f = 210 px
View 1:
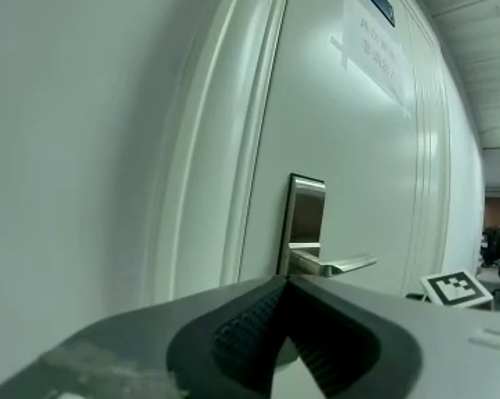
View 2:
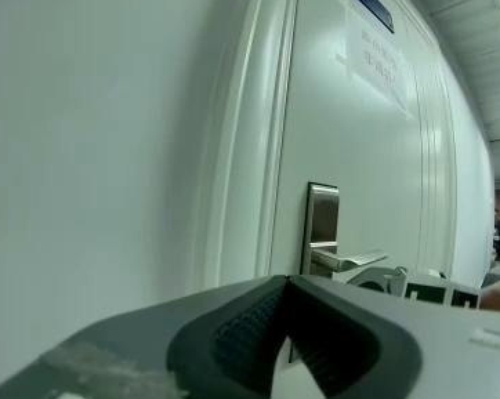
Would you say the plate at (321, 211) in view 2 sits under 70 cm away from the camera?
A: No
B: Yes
B
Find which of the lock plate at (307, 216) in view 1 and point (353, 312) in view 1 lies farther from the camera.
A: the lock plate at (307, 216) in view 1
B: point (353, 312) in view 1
A
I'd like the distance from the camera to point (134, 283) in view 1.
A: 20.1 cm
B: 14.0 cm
A
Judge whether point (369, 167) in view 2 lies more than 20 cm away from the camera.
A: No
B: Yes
B
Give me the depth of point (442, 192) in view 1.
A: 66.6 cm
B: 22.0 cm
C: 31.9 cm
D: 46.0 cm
A
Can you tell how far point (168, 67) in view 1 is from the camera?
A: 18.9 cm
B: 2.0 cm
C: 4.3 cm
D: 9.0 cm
A
